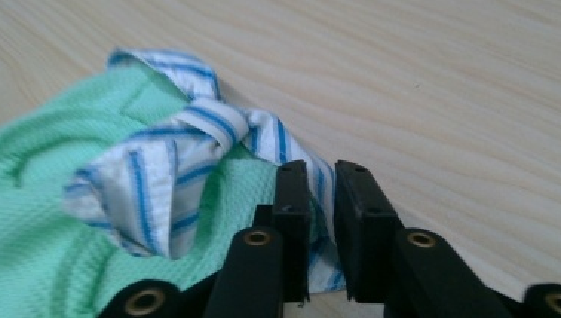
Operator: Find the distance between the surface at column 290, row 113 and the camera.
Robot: Seen from the camera, the surface at column 290, row 113 lies at a depth of 6.4 inches.
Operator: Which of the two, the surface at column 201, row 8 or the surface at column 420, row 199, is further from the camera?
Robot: Given the surface at column 201, row 8 and the surface at column 420, row 199, the farther one from the lens is the surface at column 201, row 8.
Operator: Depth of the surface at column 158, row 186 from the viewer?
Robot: The camera depth at the surface at column 158, row 186 is 3.9 inches.
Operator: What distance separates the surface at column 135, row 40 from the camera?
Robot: Seen from the camera, the surface at column 135, row 40 lies at a depth of 7.7 inches.
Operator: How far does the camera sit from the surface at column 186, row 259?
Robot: The surface at column 186, row 259 appears at a camera distance of 4.2 inches.
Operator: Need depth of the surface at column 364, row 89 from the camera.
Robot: The picture puts the surface at column 364, row 89 at a depth of 6.6 inches.
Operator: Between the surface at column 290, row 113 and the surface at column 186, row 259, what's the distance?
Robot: The distance from the surface at column 290, row 113 to the surface at column 186, row 259 is 3.4 inches.
